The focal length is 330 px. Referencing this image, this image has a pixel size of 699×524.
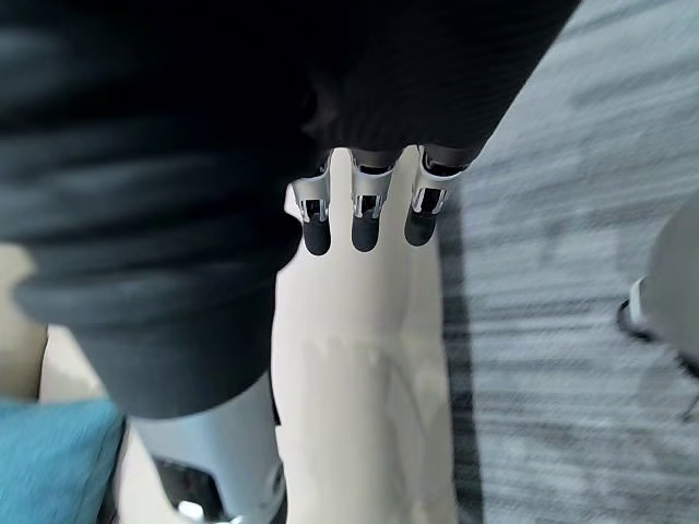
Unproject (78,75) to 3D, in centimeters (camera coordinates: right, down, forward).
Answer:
(-3.1, -2.4, 3.9)

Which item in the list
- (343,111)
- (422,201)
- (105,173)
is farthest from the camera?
(422,201)

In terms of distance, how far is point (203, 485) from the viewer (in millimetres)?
70

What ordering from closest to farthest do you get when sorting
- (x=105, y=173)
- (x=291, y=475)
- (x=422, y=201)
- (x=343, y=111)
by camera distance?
(x=105, y=173)
(x=343, y=111)
(x=422, y=201)
(x=291, y=475)

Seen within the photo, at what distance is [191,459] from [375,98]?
0.263ft

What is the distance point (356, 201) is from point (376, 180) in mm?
22

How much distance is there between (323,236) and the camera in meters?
0.166

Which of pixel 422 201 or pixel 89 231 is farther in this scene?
pixel 422 201

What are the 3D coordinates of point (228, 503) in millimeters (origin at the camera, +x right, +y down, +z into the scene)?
(-25, 51, 74)

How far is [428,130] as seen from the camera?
7.3 cm

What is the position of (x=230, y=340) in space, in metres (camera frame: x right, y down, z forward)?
(-0.020, 0.012, 0.061)

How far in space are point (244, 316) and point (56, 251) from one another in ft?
0.097

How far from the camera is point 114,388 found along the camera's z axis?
61 mm

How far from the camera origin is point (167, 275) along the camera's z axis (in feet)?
0.171

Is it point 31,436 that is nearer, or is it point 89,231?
point 89,231

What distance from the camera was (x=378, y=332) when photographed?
30.2cm

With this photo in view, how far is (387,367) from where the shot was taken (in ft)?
0.995

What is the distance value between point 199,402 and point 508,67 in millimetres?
84

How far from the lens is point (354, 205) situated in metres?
0.161

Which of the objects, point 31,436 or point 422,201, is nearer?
point 422,201

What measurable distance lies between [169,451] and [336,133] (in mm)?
74

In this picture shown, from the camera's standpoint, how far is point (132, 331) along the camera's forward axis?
5.5cm
